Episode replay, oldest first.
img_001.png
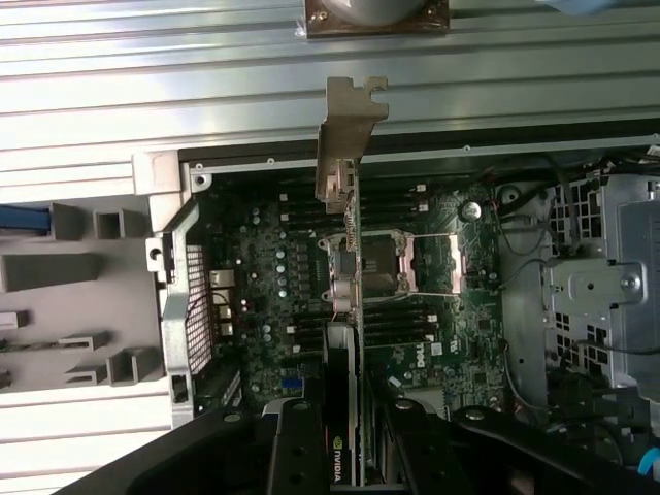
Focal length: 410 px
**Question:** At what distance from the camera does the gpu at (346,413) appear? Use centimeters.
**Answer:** 13.7

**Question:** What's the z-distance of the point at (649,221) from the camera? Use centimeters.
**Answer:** 36.1

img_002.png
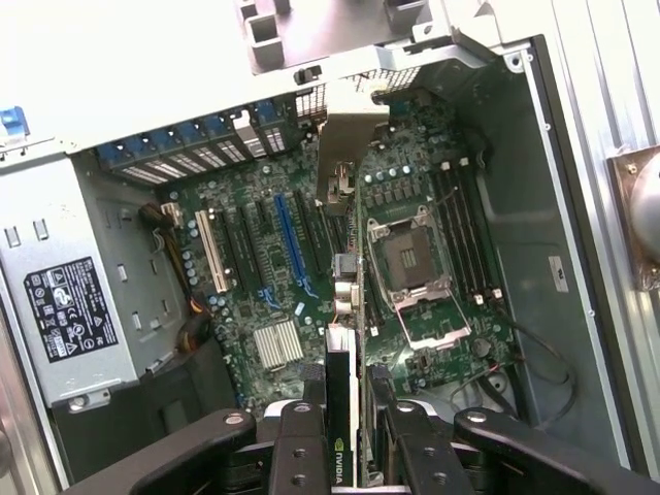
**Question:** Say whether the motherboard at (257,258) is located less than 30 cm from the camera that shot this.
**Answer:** no

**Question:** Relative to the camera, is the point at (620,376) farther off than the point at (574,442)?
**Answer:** no

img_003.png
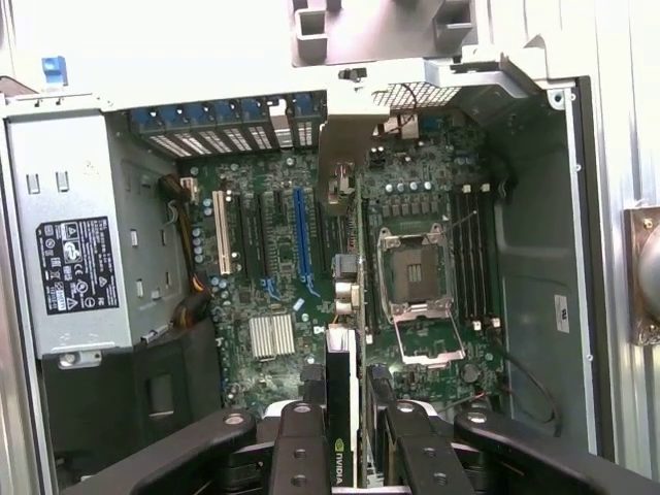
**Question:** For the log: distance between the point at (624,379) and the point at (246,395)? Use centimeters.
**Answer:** 44.0

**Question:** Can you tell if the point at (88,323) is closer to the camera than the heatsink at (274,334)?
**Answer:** yes

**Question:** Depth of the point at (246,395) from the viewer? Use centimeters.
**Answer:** 43.1

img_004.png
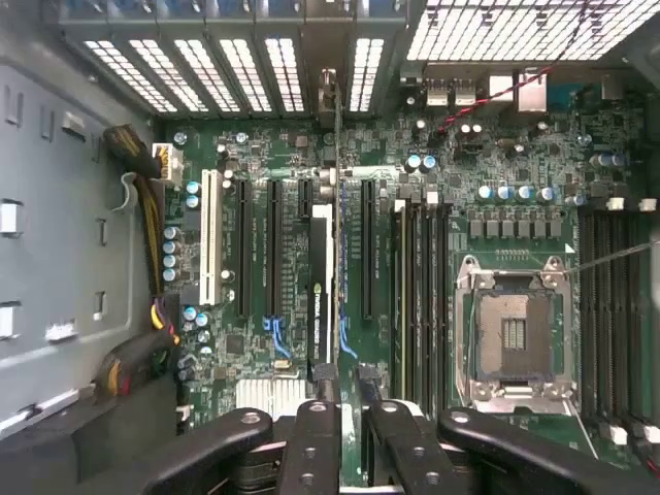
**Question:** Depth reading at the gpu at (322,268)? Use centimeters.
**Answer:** 19.8

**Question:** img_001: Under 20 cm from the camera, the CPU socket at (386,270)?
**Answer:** no

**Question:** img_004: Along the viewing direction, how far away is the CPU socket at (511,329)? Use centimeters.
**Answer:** 26.3

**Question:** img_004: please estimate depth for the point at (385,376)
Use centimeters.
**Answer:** 26.1

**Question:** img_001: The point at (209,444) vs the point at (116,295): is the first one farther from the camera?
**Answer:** no

